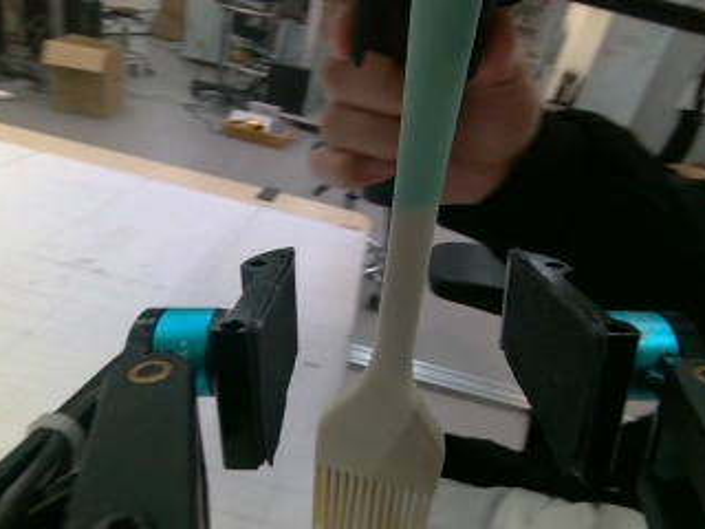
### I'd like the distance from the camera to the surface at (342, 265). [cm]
Roughly 45.0 centimeters.

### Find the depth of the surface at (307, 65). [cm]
348.7 centimeters or so.

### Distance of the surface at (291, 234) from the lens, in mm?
It's about 482 millimeters away.

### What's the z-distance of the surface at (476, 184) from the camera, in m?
0.242 meters.

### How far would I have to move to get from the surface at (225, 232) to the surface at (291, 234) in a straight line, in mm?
About 66 millimeters apart.

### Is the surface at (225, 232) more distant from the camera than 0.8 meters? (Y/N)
N

